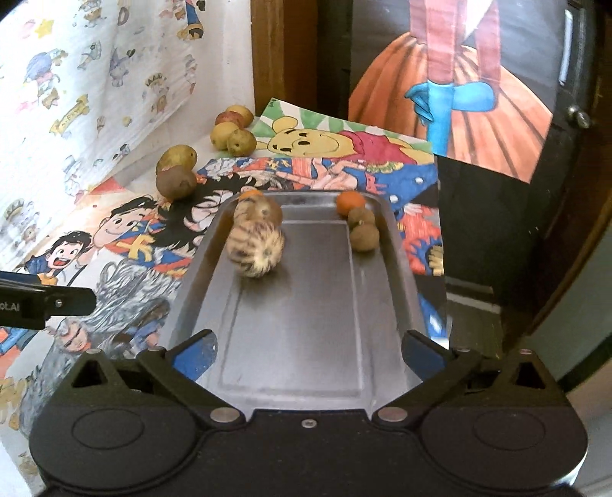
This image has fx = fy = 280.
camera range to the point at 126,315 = 0.22 metres
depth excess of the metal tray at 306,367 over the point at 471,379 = 0.12 metres
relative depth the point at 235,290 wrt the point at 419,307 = 0.03 metres
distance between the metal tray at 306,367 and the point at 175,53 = 0.53 metres
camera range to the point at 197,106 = 0.50 metres
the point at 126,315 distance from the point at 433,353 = 0.25 metres
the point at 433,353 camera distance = 0.09 metres
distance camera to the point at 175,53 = 0.36 metres
